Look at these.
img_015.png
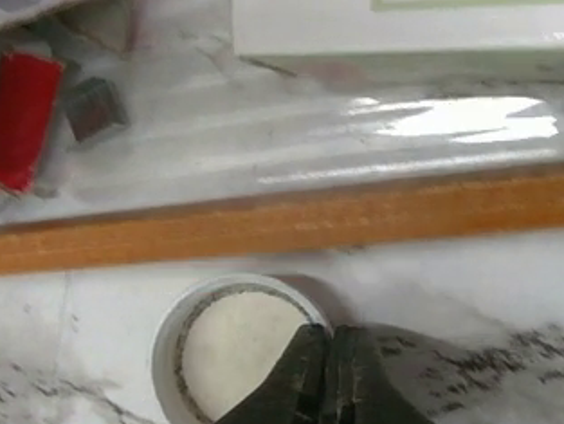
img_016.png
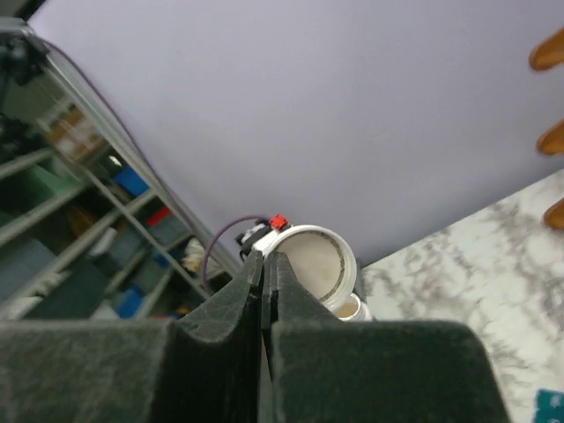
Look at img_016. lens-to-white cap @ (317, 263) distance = 152 mm
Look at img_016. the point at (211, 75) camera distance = 747 mm
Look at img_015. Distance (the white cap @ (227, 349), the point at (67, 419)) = 52 mm
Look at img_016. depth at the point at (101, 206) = 2588 mm
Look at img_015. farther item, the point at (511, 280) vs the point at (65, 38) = the point at (65, 38)
